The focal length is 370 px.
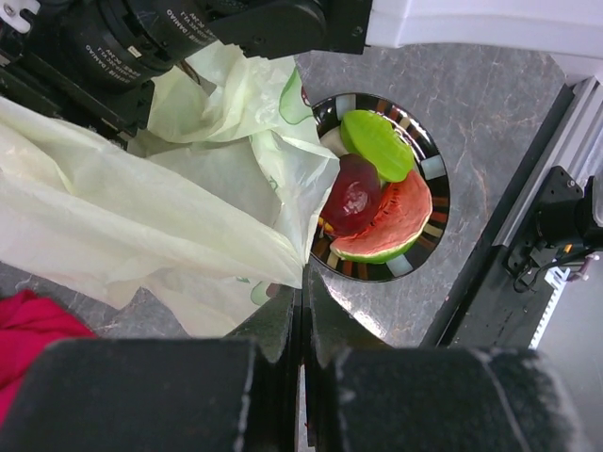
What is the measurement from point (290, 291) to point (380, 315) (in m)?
0.349

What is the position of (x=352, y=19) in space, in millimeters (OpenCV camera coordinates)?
(21, -96, 168)

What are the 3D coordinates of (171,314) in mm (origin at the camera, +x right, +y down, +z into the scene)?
(-133, 86, 362)

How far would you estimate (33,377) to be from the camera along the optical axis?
0.106ft

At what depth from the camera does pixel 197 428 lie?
0.030 metres

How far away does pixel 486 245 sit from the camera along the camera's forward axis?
0.523 metres

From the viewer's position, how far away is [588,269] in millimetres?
571

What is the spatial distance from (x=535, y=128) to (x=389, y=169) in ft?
1.080

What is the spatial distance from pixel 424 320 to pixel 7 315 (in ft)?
1.405

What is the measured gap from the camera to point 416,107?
498 mm

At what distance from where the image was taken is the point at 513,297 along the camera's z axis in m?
0.511

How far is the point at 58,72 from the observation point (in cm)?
20.8

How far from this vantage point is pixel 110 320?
34.3 centimetres

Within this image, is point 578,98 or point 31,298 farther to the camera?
point 578,98

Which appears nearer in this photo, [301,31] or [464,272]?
[301,31]

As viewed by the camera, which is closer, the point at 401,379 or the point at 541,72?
the point at 401,379

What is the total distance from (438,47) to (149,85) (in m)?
0.429

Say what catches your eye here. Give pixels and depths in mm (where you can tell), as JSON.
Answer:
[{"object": "bag", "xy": [141, 217]}, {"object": "plate", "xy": [439, 188], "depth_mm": 465}]
